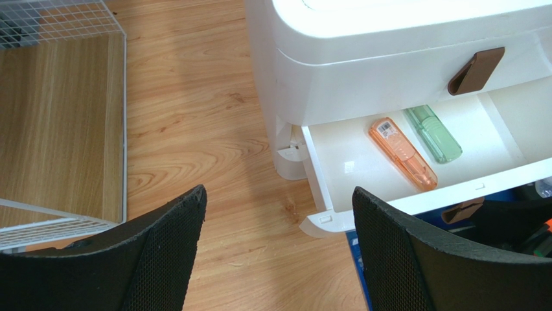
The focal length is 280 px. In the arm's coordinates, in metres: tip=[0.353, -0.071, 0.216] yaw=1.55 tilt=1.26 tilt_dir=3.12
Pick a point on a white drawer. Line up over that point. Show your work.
White drawer: pixel (497, 121)
Going straight down, the gripper lands at: (279, 236)
Gap right in the image ≈ 0.237 m
Gap up in the image ≈ 0.113 m
Image right, in the arm's axes = (cos(yaw), sin(yaw)) = (cos(1.55), sin(1.55)) = (0.021, 1.000)
Image up, in the arm's axes = (-sin(yaw), cos(yaw)) = (-1.000, 0.021)
Move = gap right · image right + gap up · image up = 0.237 · (0.021, 1.000) + 0.113 · (-1.000, 0.021) = (-0.108, 0.239) m
Target = tip + move = (0.353, -0.071) + (-0.108, 0.239) = (0.245, 0.168) m
Length of the move = √((-0.108)² + 0.239²) = 0.262 m
Already lined up (within 0.02 m)? 0.262 ≥ 0.02, so no
